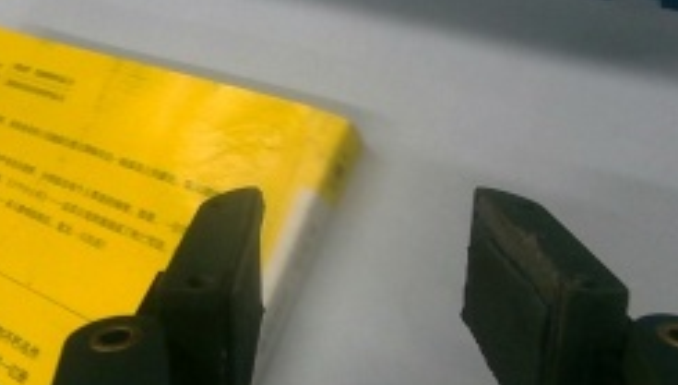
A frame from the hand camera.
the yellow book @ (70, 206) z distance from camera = 16.6 centimetres
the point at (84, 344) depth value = 6.6 centimetres
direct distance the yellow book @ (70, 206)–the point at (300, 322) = 7.3 centimetres
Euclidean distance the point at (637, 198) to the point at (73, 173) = 14.7 centimetres
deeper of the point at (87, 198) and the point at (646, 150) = the point at (87, 198)
